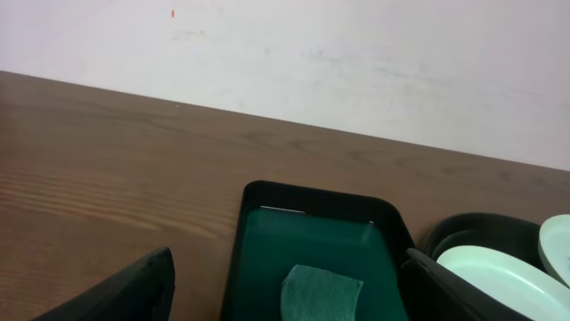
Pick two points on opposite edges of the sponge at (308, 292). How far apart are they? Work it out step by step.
Physical size ≈ 6.7 cm
Endpoints: (281, 292), (359, 292)
Size in the image = 359 - 281 = 78 px
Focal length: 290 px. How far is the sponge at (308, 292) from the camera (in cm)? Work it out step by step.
Distance from the camera = focal length × physical size / size in the image = 290 × 6.7 / 78 = 24.9 cm
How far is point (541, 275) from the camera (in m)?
0.324
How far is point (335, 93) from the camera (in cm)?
58.2
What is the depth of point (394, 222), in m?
0.345
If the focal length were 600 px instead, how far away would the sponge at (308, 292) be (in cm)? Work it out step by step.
Distance from the camera = focal length × physical size / size in the image = 600 × 6.7 / 78 = 51.5 cm
